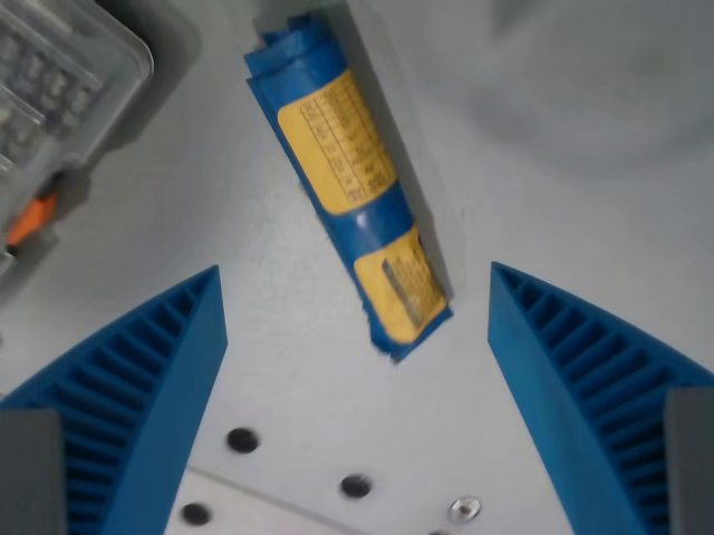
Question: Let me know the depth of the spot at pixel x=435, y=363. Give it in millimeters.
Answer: 346 mm

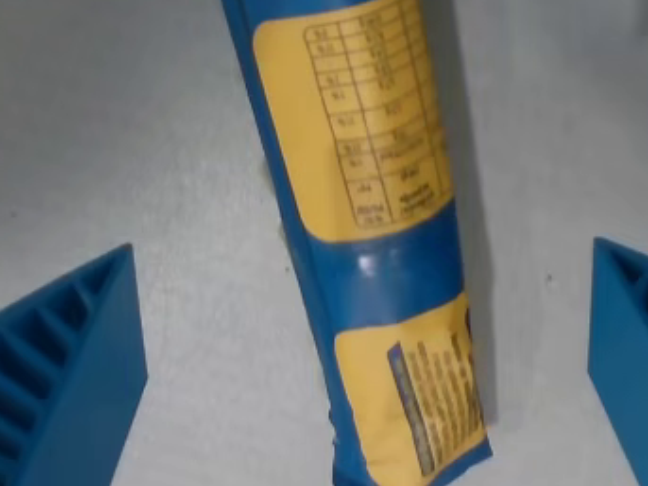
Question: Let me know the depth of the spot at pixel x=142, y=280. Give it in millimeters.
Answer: 279 mm

